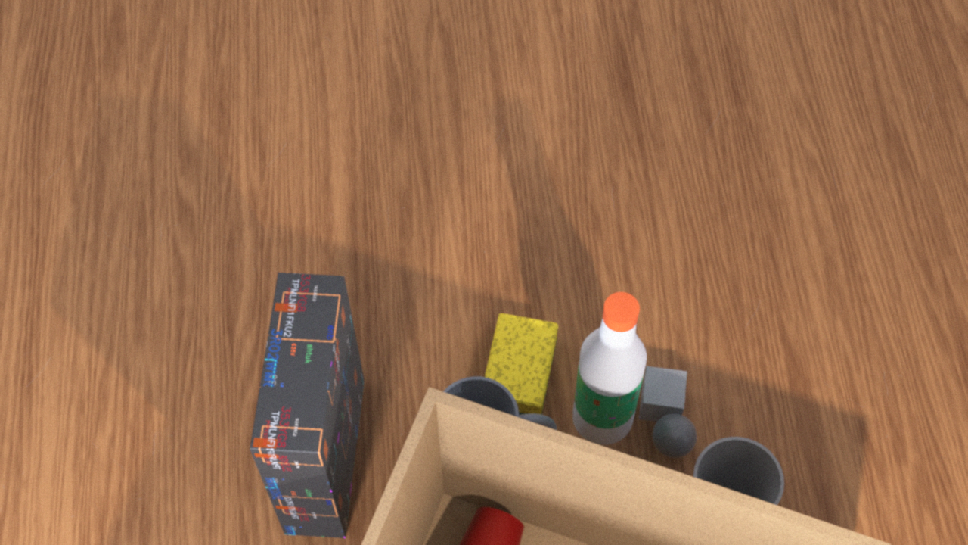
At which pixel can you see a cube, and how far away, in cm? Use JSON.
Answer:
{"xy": [662, 393], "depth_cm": 133.6}

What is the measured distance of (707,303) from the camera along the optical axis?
142.9 centimetres

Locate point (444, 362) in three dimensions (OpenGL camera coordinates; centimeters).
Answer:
(-4.0, -9.1, -139.8)

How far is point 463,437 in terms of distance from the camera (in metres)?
1.182

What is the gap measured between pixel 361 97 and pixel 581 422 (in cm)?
47.4

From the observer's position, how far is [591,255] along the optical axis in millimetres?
1458

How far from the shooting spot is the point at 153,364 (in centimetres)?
139.9

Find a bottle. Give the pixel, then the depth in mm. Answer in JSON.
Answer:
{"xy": [610, 374], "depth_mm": 1224}

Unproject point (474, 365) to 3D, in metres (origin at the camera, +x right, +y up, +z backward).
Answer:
(-0.010, -0.094, -1.396)

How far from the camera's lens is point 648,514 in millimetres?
1179

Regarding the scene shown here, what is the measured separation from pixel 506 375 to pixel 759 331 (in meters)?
0.270

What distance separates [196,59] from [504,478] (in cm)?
66.0

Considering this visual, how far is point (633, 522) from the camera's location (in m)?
1.209

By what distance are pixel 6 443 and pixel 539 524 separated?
53.0 centimetres

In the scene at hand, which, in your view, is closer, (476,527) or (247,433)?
(476,527)

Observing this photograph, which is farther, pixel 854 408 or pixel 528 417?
pixel 854 408

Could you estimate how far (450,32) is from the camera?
1607 mm

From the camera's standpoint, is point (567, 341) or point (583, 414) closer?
point (583, 414)

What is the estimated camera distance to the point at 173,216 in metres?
1.485
